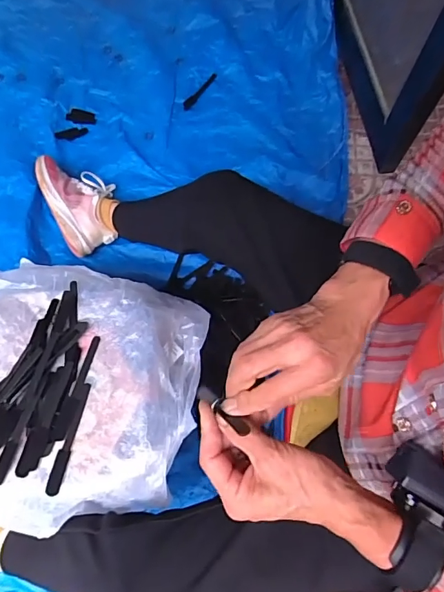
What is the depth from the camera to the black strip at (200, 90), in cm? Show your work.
Edges: (217, 75), (183, 109)
Actual size across the line of sight ≈ 11.9 cm
Size in pixels = √((217 − 183)² + (109 − 75)²) = 48 px
Focal length ≈ 430 px
Depth = focal length × actual size / size in pixels = 430 × 11.9 / 48 = 106.6 cm
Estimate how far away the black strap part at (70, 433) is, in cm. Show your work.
Edges: (85, 383), (50, 496)
Actual size across the line of sight ≈ 15.5 cm
Size in pixels = √((85 − 50)² + (496 − 383)²) = 118 px
Depth = focal length × actual size / size in pixels = 430 × 15.5 / 118 = 56.5 cm
